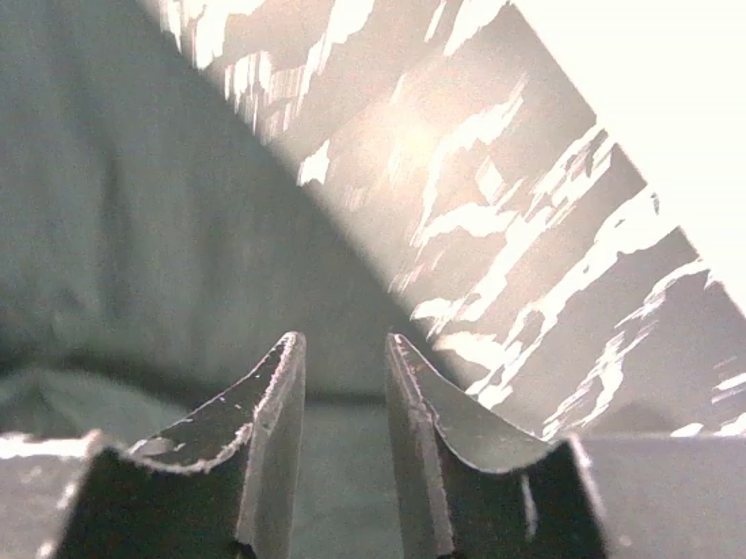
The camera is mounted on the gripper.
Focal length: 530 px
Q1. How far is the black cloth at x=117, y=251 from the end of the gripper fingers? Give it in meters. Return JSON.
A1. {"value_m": 0.125}

